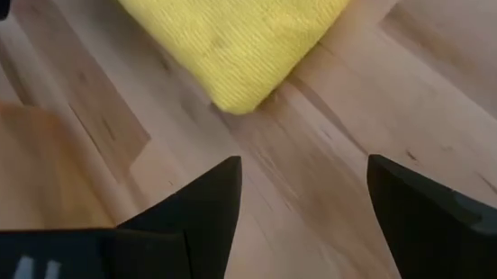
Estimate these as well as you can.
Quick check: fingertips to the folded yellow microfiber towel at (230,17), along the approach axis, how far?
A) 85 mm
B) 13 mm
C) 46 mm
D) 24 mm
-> C) 46 mm
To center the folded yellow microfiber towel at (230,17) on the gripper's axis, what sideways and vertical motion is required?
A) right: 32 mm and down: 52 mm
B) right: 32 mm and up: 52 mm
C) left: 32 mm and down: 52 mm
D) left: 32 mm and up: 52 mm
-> D) left: 32 mm and up: 52 mm
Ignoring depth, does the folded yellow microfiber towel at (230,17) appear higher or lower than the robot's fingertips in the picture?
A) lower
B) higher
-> B) higher
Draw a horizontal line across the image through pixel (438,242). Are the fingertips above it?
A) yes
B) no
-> A) yes
